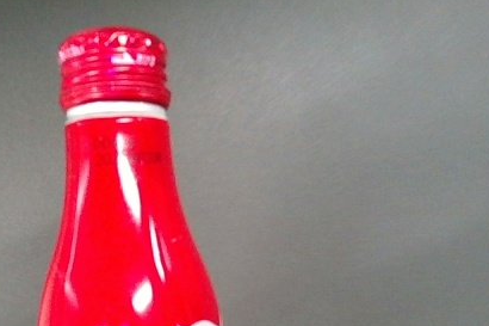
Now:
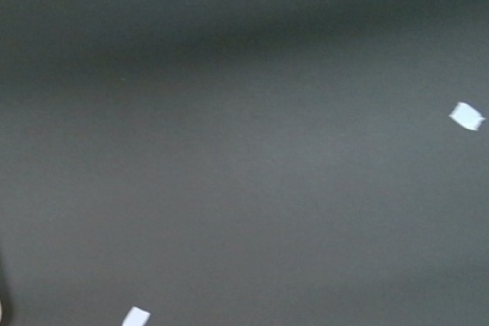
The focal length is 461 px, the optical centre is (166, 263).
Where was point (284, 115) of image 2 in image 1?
[280, 10]
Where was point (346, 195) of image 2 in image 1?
[405, 112]
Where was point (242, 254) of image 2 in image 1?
[268, 241]
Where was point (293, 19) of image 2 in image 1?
out of view
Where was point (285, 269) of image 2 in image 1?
[339, 248]
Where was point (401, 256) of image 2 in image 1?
out of view
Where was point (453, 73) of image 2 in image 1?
out of view
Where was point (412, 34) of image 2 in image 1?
out of view
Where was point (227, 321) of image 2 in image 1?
out of view
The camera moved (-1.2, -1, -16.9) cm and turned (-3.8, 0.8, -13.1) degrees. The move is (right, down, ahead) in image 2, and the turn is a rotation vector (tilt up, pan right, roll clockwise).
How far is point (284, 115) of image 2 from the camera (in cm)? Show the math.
Same point in image 1: (280, 10)
Lens distortion: small
Corrected for the turn = (280, 10) rotated by (3.8, -0.8, 13.1) degrees = (337, 4)
Disparity in y = 4 - 115 = -111 px
Pixels from centre = 4 - 263 = -259 px
Depth = (focal length × move down - pixels from centre × move ahead) / disparity = (461 × (-1) - (-259) × (-16.9)) / (-111) = (-461 - 4377.1) / (-111) = -4838.1 / (-111) = 43.6 cm
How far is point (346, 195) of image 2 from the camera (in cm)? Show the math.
Same point in image 1: (405, 112)
Lens distortion: small
Corrected for the turn = (405, 112) rotated by (3.8, -0.8, 13.1) degrees = (433, 138)
Disparity in x = 433 - 346 = 87 px
Pixels from centre = 433 - 166 = 267 px
Depth = (focal length × move right - pixels from centre × move ahead) / disparity = (461 × (-1.2) - 267 × (-16.9)) / 87 = (-553.2 - (-4512.3)) / 87 = 3959.1 / 87 = 45.5 cm
